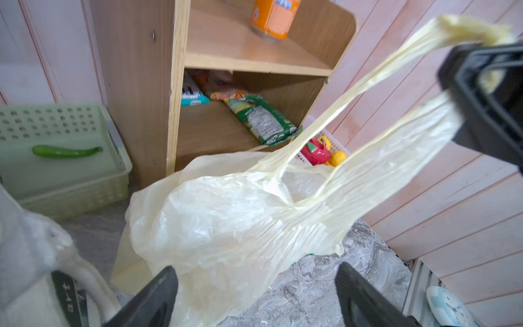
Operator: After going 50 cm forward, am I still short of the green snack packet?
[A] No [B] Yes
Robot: A
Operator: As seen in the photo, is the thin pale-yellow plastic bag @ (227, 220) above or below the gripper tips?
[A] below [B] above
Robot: B
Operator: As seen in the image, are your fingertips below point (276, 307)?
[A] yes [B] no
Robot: B
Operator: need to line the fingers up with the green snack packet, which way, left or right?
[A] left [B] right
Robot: B
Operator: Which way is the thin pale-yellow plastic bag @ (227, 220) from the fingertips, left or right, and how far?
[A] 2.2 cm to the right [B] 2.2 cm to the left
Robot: B
